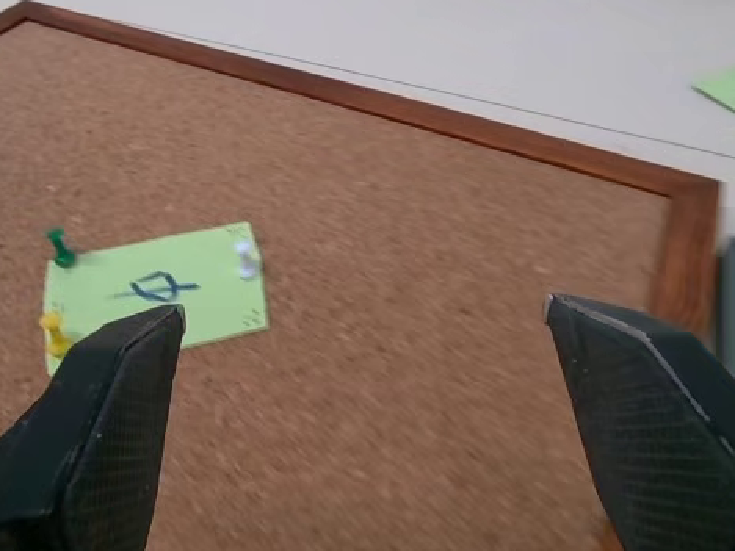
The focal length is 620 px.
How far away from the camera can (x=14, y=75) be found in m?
0.295

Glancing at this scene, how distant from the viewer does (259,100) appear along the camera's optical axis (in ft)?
0.941

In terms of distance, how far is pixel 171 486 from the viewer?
0.163 metres

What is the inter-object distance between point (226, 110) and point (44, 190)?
0.089 metres

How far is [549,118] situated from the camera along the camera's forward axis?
1.024 feet

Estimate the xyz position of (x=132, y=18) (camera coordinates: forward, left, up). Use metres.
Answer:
(0.365, 0.145, 0.160)

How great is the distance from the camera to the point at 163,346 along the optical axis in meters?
0.089

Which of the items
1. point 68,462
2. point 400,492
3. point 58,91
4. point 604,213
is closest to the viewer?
point 68,462

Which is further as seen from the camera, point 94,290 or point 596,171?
point 596,171

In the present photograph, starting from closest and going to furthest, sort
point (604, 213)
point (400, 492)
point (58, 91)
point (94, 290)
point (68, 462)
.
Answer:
1. point (68, 462)
2. point (400, 492)
3. point (94, 290)
4. point (604, 213)
5. point (58, 91)

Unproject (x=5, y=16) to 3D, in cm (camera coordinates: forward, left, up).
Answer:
(33.4, 21.1, 15.1)

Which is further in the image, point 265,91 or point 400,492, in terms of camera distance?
point 265,91

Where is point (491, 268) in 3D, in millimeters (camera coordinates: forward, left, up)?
(224, -43, 3)

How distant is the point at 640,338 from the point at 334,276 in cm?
14.4

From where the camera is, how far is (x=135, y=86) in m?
0.291

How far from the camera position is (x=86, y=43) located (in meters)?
0.320

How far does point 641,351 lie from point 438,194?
17.5 centimetres

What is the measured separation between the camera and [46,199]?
9.24 inches

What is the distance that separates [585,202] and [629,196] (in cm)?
1.9

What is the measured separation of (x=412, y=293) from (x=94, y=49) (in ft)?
0.755

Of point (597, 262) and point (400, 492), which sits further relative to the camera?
point (597, 262)

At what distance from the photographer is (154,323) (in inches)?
3.50

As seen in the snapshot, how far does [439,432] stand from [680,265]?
114 millimetres
